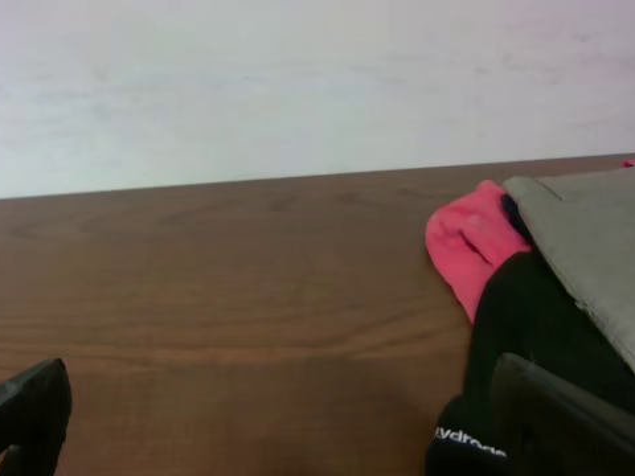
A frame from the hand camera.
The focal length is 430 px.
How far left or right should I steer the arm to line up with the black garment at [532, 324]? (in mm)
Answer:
right by 185 mm
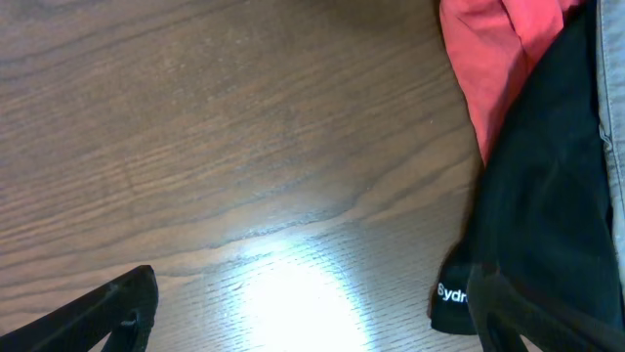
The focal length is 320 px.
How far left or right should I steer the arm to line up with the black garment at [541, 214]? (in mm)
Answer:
right by 170 mm
